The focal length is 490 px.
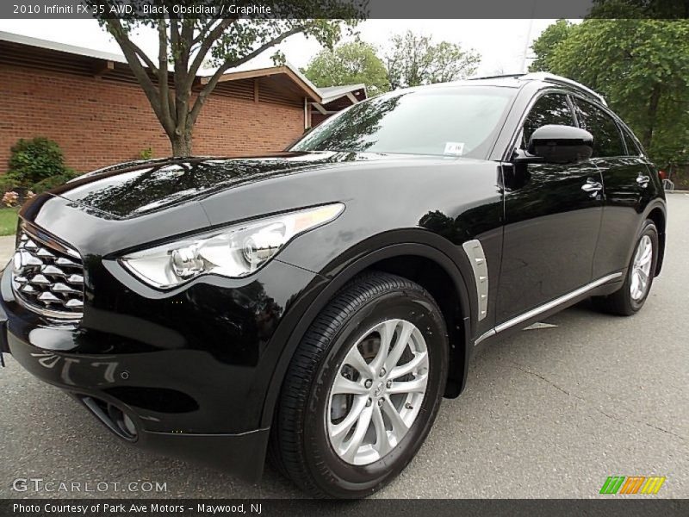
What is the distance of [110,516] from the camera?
5.88 ft

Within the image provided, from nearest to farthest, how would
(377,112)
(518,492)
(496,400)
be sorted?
(518,492)
(496,400)
(377,112)

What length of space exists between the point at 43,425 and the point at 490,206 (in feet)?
7.69

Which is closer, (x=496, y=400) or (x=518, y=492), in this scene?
(x=518, y=492)

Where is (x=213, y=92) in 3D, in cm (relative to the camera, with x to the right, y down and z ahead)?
(-386, -487, 1442)

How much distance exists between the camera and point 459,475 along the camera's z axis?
208 centimetres

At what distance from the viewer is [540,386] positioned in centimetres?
289

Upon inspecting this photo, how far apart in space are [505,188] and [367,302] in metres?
1.07

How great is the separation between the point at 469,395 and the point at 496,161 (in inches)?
51.0

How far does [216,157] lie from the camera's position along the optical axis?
2.37 meters

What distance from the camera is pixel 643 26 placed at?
22.3 metres

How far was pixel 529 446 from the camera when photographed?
7.48ft

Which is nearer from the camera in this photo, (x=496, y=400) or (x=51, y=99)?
(x=496, y=400)

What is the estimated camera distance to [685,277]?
561 cm

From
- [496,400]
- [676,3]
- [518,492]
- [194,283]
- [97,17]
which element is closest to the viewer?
[194,283]

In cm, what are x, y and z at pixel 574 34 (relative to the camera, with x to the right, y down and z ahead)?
(1234, -1197, 2628)

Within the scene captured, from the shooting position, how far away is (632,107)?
2431 cm

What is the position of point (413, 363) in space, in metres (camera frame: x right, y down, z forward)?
(0.28, 0.42, 1.98)

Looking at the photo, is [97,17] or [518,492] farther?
[97,17]

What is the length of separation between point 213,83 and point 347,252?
36.8 feet

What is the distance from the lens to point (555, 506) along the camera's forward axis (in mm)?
1905

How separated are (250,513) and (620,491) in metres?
1.49

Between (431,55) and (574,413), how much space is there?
56675 millimetres
